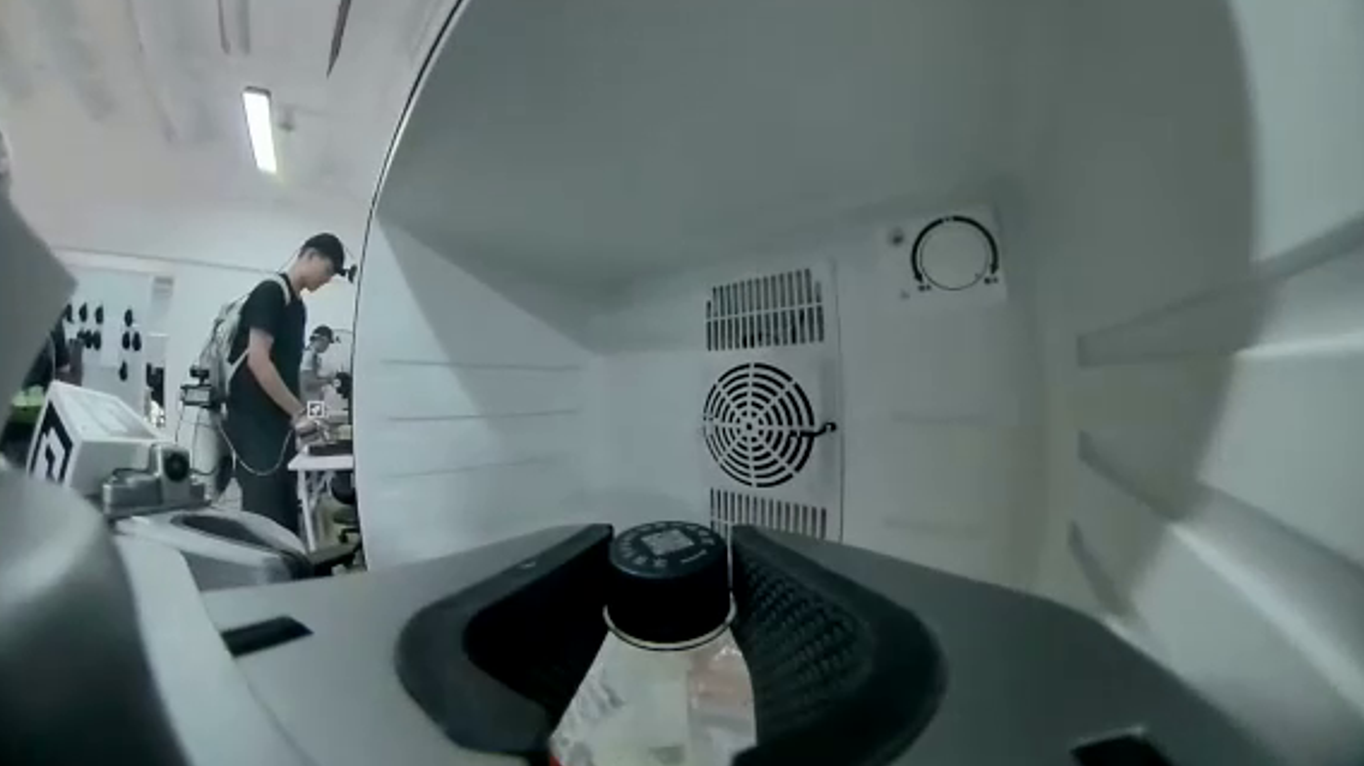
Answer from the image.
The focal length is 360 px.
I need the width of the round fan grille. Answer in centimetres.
I'd say 8.1 centimeters.
